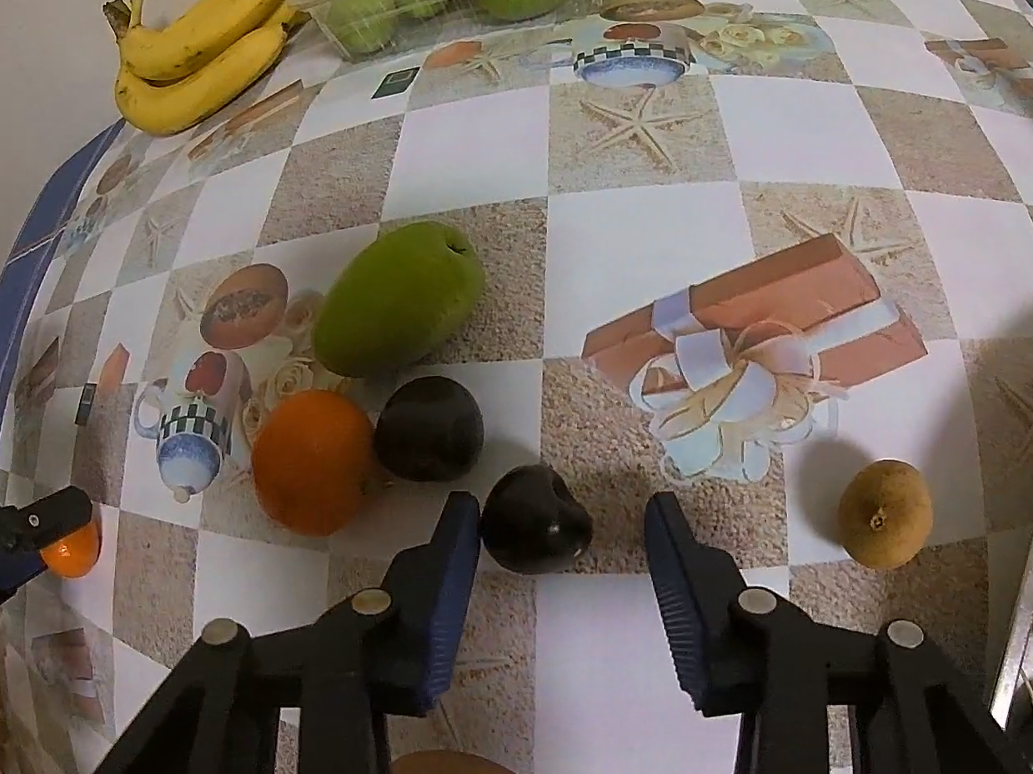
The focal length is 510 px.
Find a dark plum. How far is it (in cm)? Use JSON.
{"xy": [537, 530], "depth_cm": 11.3}
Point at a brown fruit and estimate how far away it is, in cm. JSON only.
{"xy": [885, 513], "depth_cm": 9.6}
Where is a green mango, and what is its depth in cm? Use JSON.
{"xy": [395, 299], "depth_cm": 13.1}
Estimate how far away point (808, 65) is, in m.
0.174
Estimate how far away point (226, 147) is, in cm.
23.5
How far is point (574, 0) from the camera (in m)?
0.215
